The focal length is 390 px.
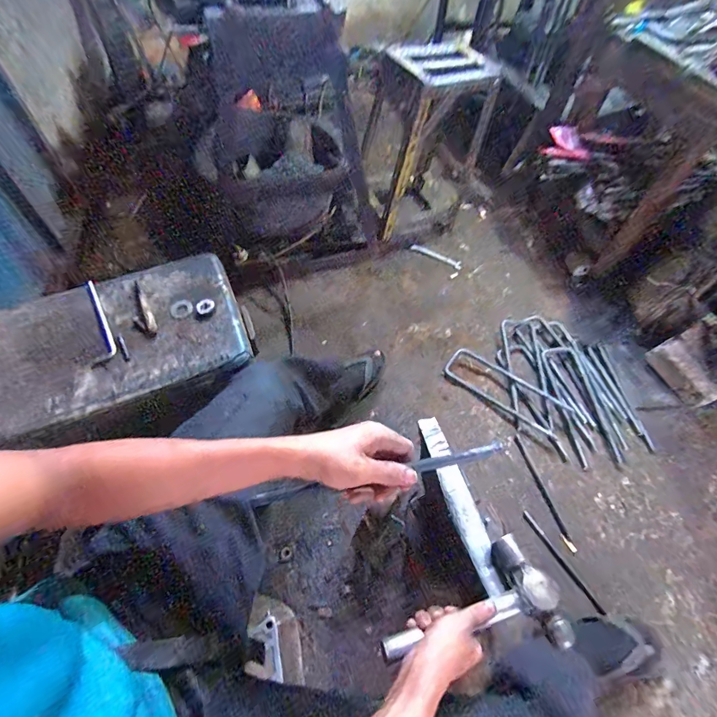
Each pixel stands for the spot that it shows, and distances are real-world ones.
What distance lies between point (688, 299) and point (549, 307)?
366 mm

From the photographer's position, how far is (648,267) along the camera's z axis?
3.938ft

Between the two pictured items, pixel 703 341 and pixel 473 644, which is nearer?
pixel 473 644

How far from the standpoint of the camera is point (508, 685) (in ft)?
2.513

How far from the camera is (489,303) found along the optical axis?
52.68 inches

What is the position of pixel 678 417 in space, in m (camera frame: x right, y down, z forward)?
(0.907, 0.166, 1.105)

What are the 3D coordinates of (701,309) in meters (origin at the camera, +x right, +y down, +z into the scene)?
(0.972, -0.138, 1.107)

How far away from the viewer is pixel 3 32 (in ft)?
3.819

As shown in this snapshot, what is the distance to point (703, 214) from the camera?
3.530ft

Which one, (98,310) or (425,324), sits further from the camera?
(425,324)

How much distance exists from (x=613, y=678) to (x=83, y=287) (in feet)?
4.243

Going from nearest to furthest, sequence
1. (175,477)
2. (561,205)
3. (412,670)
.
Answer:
1. (175,477)
2. (412,670)
3. (561,205)

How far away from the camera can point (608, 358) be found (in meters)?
1.229

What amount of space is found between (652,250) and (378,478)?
4.174 ft

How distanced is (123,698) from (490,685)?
758mm

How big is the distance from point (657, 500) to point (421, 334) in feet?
2.478

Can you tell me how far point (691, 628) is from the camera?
2.773 ft

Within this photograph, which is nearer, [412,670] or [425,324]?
[412,670]

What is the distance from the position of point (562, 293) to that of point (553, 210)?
11.82 inches

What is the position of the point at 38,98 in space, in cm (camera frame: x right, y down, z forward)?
(-106.4, -86.6, 129.8)

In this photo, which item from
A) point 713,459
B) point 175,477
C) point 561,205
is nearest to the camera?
point 175,477

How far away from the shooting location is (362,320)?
1248mm

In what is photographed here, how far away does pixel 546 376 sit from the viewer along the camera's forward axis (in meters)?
1.152
